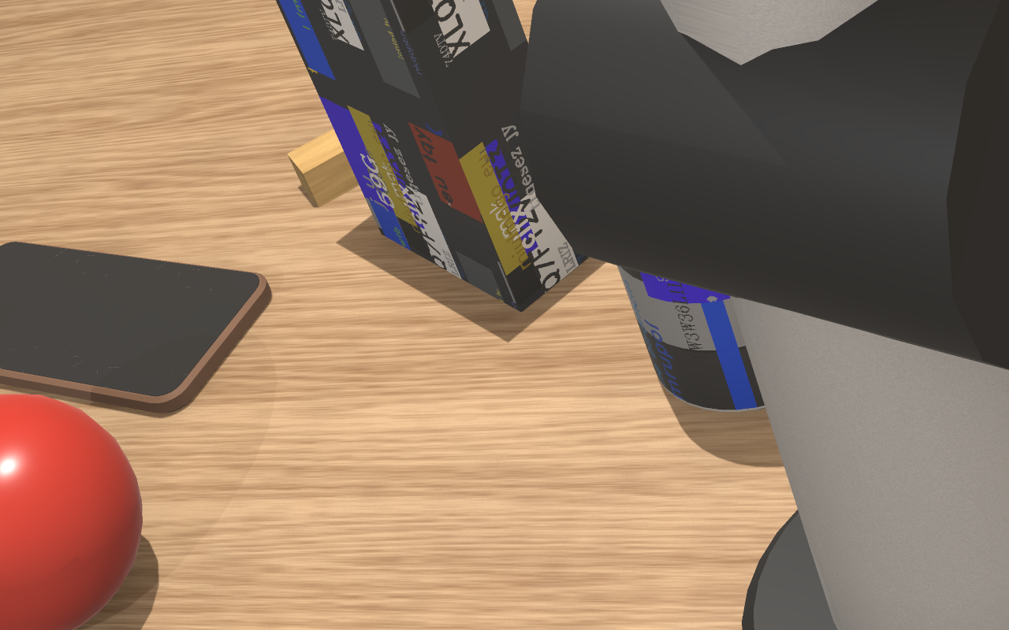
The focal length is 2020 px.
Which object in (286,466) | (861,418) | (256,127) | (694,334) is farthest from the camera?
(256,127)

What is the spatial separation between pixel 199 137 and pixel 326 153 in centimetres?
9.5

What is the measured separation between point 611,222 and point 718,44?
0.165 ft

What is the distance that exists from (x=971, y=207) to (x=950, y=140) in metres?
0.015

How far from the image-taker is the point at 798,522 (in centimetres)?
54.0

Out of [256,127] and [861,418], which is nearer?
[861,418]

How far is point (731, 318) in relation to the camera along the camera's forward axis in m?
0.598

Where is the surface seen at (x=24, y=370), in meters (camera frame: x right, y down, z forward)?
(-0.179, 0.021, 0.751)

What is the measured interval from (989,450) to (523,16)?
454mm

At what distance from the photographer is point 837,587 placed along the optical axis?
478mm

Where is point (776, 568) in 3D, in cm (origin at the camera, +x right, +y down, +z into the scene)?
(7.2, 6.7, 53.1)

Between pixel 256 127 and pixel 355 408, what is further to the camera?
pixel 256 127

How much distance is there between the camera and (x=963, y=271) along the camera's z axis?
1.176 feet

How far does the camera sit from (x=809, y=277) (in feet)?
1.253

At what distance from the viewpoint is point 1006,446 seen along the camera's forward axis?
1.412 ft

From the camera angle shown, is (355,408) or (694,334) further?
(355,408)

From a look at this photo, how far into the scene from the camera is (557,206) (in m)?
0.418

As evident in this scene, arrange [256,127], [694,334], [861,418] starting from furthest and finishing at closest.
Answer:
[256,127] > [694,334] > [861,418]

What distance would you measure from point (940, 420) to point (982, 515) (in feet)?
0.103

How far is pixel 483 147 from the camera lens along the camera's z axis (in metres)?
0.661

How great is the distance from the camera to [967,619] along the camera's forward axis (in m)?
0.461

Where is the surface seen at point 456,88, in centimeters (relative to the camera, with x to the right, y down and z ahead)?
(-1.5, -7.2, 64.5)
